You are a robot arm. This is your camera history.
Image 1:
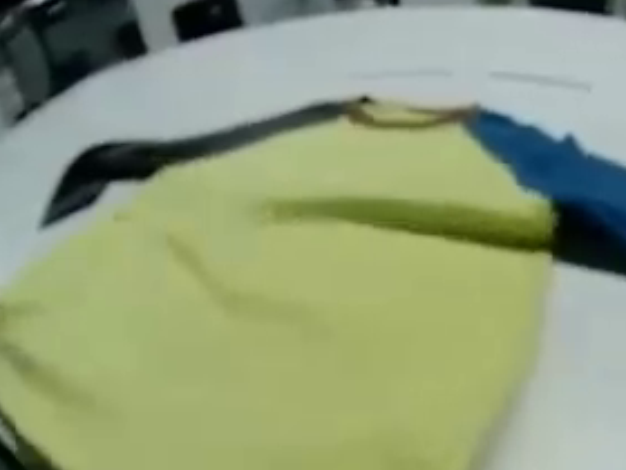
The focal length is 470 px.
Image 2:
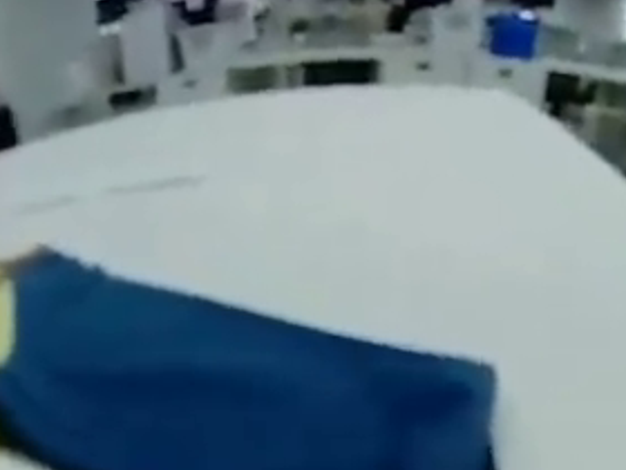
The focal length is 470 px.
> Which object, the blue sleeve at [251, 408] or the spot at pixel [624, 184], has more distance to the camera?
The spot at pixel [624, 184].
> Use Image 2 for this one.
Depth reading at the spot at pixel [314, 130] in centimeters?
65 cm.
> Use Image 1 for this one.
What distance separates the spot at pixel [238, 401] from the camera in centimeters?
19 cm.
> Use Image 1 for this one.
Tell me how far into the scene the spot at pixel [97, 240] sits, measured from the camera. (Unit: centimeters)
36 cm.
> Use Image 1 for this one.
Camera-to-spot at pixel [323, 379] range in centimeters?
19 cm.
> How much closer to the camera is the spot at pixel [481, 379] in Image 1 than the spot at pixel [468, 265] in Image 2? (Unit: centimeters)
10 cm.
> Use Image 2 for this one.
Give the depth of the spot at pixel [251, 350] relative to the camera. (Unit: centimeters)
21 cm.
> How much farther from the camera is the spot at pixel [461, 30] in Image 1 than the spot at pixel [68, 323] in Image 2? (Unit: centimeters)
53 cm.
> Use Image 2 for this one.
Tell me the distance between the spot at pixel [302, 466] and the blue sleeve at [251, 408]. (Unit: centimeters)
4 cm.
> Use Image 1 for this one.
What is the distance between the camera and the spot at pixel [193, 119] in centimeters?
63 cm.
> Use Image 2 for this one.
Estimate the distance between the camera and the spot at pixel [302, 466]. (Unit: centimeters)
15 cm.
